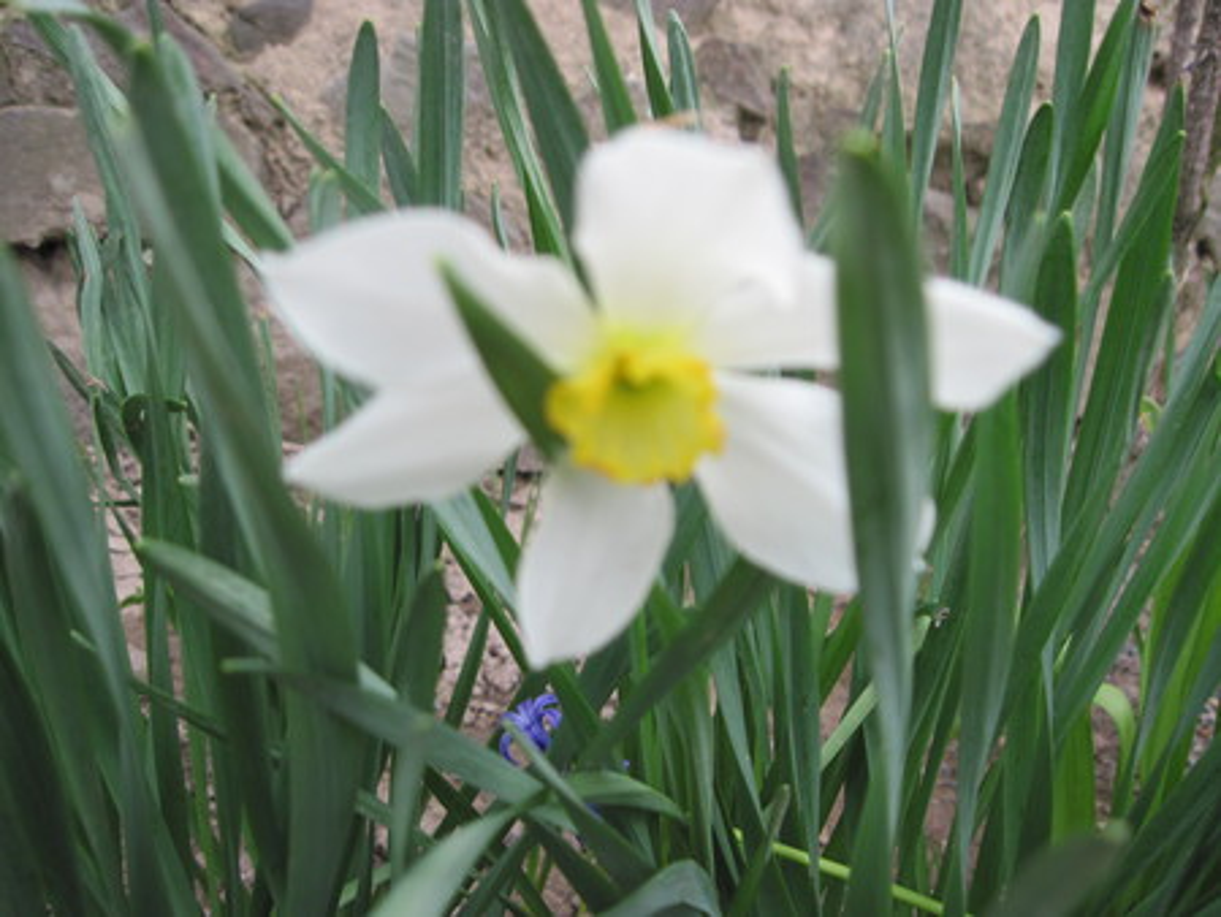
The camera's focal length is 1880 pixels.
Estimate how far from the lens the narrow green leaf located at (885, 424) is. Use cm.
Roughly 18.6 cm

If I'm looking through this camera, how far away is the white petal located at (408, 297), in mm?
Roughly 193 mm

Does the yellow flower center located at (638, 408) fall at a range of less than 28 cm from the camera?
Yes

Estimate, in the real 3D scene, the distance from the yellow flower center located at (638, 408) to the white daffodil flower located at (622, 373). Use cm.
Roughly 0.5 cm

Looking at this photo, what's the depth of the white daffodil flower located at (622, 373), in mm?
Roughly 204 mm

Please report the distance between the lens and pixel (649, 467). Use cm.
Roughly 20.5 cm

